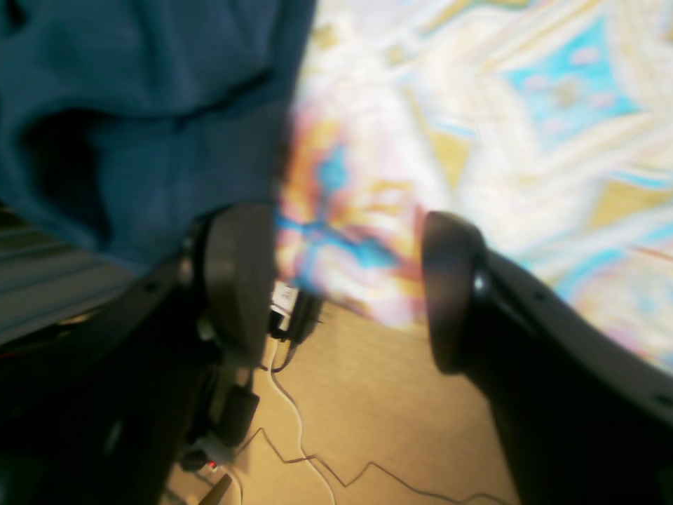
closer: point (143, 158) or point (96, 345)	point (96, 345)
which nearer point (174, 280) or point (595, 157)	point (174, 280)
point (190, 144) observed depth (centimetres)	15
point (96, 345) ↔ point (190, 144) distance (centimetres)	10
greater camera distance (point (638, 90), point (498, 365))	point (638, 90)
measured distance point (143, 158) to point (595, 157) (centimetres)	16
